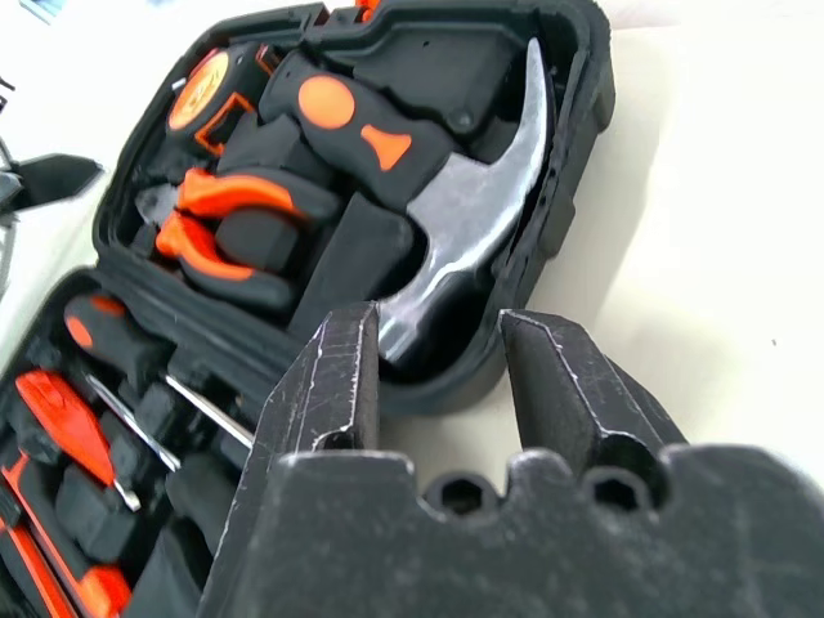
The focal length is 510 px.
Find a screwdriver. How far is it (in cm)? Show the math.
Location: (65, 415)
Edge pixels: (66, 452), (99, 426)
Size in the image = √((99 - 66)² + (452 - 426)²) = 42 px
Real size ≈ 1.7 cm
Distance from the camera = focal length · real size / size in the image = 510 · 1.7 / 42 = 20.6 cm
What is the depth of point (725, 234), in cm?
13.6
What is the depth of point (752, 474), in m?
0.05
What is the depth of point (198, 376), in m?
0.19
